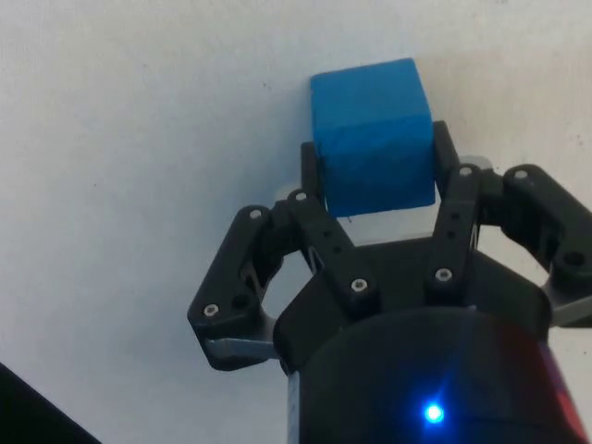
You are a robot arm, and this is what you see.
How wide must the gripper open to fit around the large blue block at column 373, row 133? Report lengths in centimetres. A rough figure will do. That'd be about 5 centimetres.
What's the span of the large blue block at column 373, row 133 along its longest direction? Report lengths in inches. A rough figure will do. close to 3 inches
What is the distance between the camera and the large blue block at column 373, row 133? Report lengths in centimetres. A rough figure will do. The depth is 23 centimetres.
